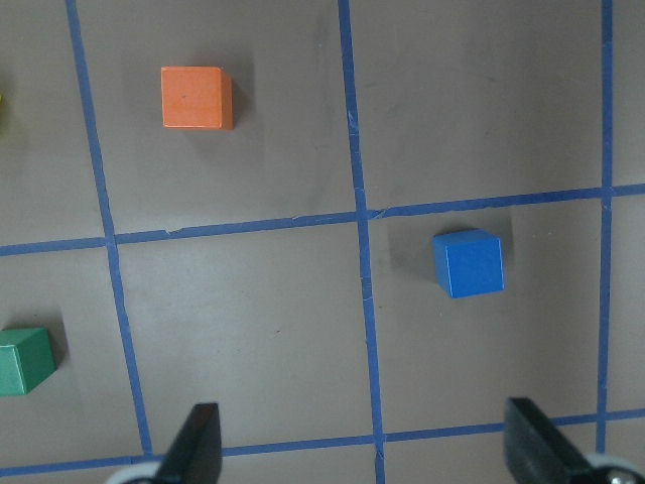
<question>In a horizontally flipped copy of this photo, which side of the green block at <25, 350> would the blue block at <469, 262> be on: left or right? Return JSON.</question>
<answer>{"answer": "left"}</answer>
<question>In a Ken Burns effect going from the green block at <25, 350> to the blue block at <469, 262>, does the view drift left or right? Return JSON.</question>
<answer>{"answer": "right"}</answer>
